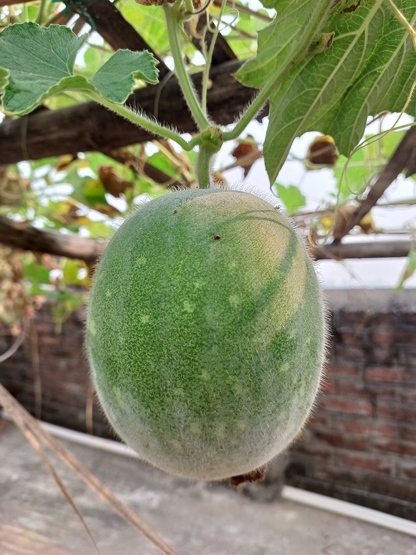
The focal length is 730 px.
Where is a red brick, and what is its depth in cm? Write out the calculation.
Position in the image: (367, 428)
Edges: (338, 424), (395, 431)
Span in pixels = sqrt((395 - 338)**2 + (431 - 424)**2) = 57 px
Actual span ~ 18.1 cm
Distance from the camera = focal length * actual span / span in pixels = 730 * 18.1 / 57 = 231.8 cm
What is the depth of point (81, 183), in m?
1.70
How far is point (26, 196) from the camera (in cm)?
180.9
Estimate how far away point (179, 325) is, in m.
0.66
